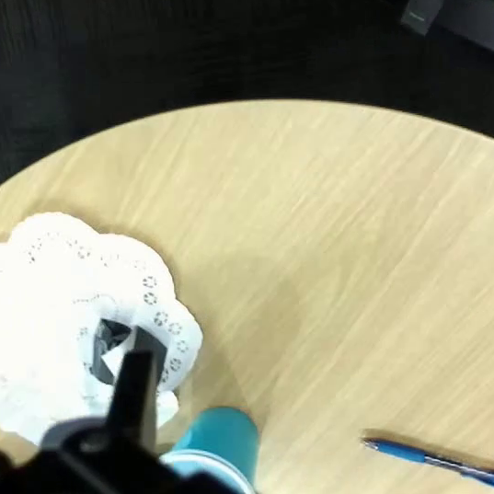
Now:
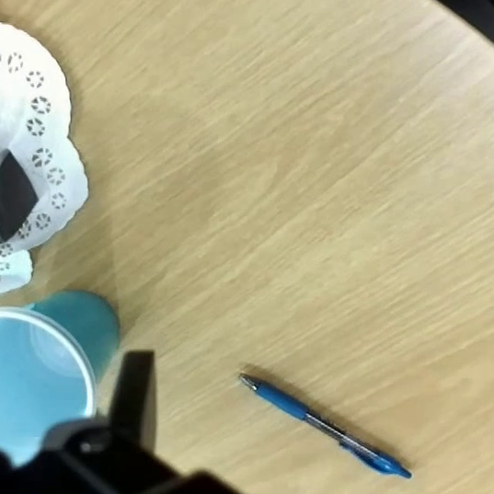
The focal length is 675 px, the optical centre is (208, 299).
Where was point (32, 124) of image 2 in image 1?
[147, 297]
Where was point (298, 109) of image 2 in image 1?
[342, 229]
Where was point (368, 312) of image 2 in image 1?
[449, 363]
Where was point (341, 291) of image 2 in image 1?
[422, 353]
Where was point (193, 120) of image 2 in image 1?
[264, 259]
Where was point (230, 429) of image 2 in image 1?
[367, 483]
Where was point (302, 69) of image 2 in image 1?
[335, 199]
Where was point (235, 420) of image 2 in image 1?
[369, 475]
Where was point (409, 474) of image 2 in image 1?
out of view
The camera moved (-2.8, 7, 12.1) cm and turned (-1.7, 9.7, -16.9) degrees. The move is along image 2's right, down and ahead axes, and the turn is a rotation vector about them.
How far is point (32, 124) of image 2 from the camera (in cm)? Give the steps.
Same point in image 1: (147, 297)
Lens distortion: small
Without the rotation = (147, 297) rotated by (1.7, -9.7, 16.9) degrees = (37, 242)
Parallax in y = 242 − 124 = 118 px
Pixels from centre = 242 − 299 = -57 px
Depth = (focal length × move down − pixels from centre × move ahead) / parallax = (675 × 7 − (-57) × 12.1) / 118 = (4725 − (-689.7)) / 118 = 5414.7 / 118 = 45.9 cm
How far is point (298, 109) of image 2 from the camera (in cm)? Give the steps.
Same point in image 1: (342, 229)
Lens distortion: small
Without the rotation = (342, 229) rotated by (1.7, -9.7, 16.9) degrees = (245, 235)
Parallax in y = 235 − 109 = 126 px
Pixels from centre = 235 − 299 = -64 px
Depth = (focal length × move down − pixels from centre × move ahead) / parallax = (675 × 7 − (-64) × 12.1) / 126 = (4725 − (-774.4)) / 126 = 5499.4 / 126 = 43.6 cm
